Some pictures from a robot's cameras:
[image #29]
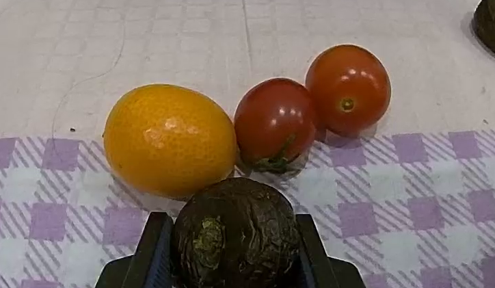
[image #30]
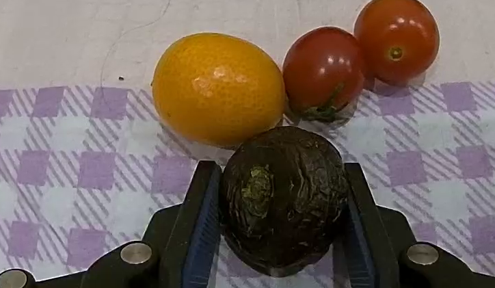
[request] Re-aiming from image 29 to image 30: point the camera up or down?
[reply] down
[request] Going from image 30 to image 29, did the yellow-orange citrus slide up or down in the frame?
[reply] down
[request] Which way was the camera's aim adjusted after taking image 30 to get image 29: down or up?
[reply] up
